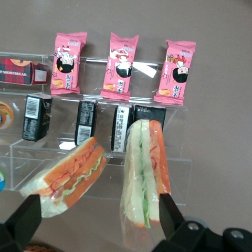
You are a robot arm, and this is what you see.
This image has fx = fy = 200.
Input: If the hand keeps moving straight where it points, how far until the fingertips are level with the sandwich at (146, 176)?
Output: Close to 9.2 cm.
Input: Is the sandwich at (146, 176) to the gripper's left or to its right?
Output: My answer: right.
